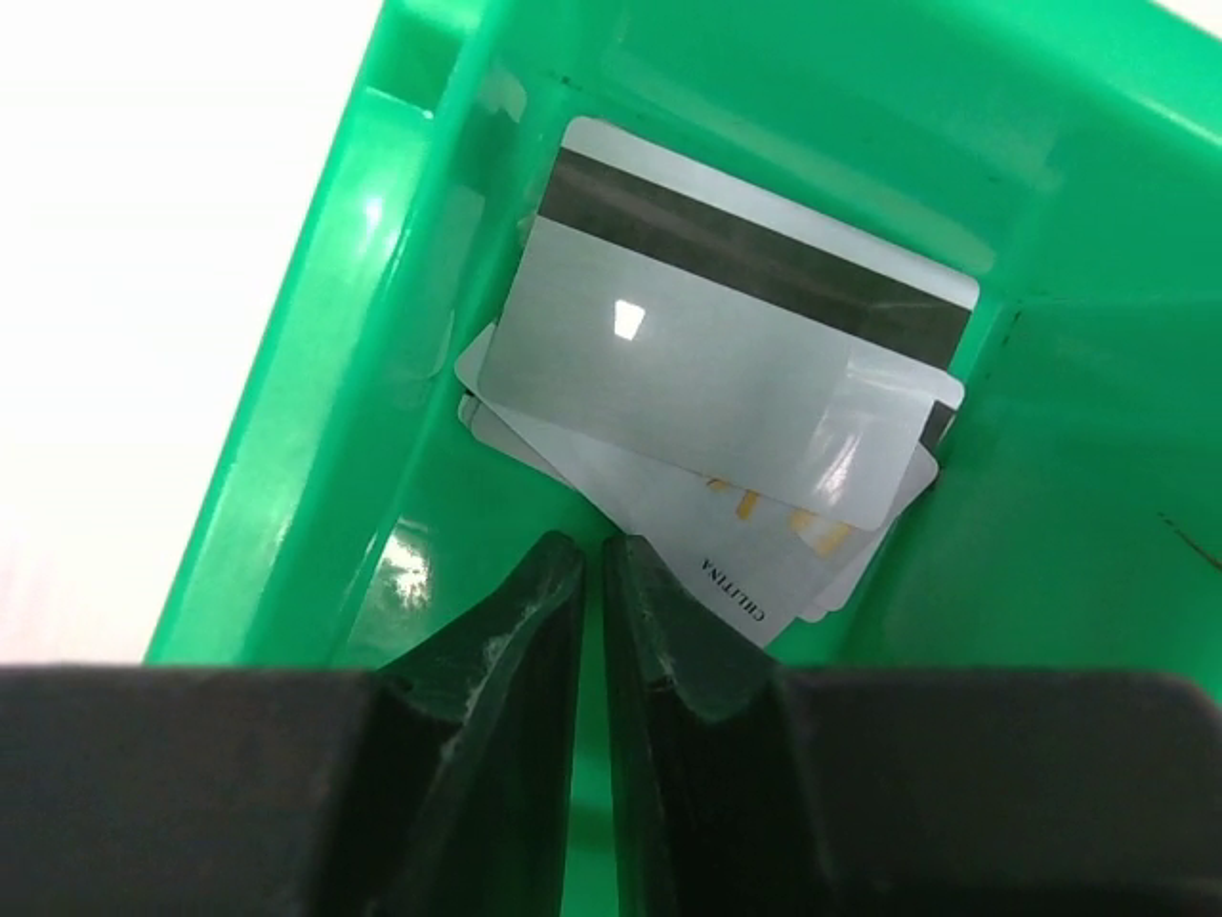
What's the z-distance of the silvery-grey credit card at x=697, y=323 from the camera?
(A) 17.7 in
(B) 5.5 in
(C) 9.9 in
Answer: B
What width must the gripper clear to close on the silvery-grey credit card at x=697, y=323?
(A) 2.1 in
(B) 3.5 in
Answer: A
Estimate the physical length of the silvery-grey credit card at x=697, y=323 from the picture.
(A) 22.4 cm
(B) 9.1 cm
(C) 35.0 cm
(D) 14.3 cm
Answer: B
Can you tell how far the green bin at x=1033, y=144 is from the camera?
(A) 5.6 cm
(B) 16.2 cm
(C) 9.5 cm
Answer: C
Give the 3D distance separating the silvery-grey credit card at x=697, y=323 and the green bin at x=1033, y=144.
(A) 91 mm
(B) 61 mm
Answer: B
